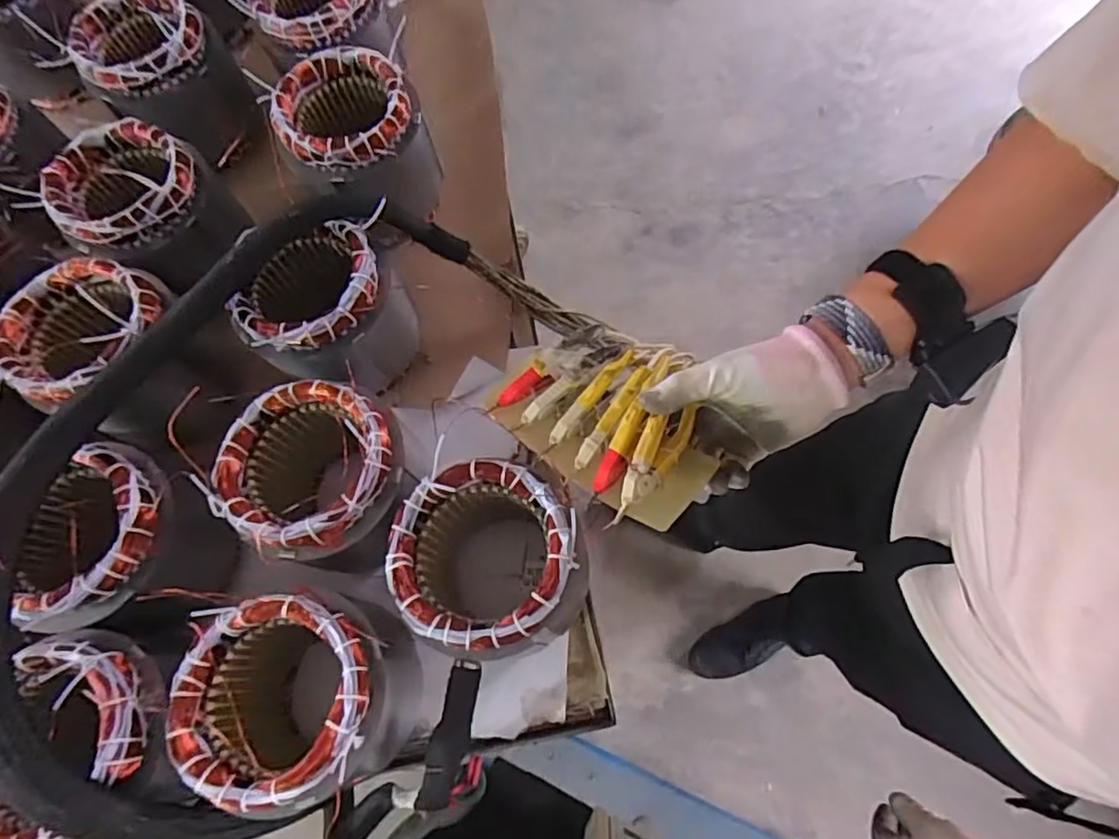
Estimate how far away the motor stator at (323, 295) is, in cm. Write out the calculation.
Endpoints: (226, 307), (414, 307)
Real span: about 18.9 cm
Span in the image = 414 - 226 = 188 px
Focal length: about 610 px
Depth = focal length * real span / span in the image = 610 * 18.9 / 188 = 61.3 cm
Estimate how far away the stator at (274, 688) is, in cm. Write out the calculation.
Endpoints: (168, 706), (417, 706)
Real span: about 20.6 cm
Span in the image = 417 - 168 = 249 px
Depth = focal length * real span / span in the image = 610 * 20.6 / 249 = 50.5 cm
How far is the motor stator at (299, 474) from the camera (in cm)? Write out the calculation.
Endpoints: (209, 472), (403, 470)
Real span: about 17.8 cm
Span in the image = sqrt((403 - 209)^2 + (472 - 470)^2) = 194 px
Depth = focal length * real span / span in the image = 610 * 17.8 / 194 = 56.0 cm
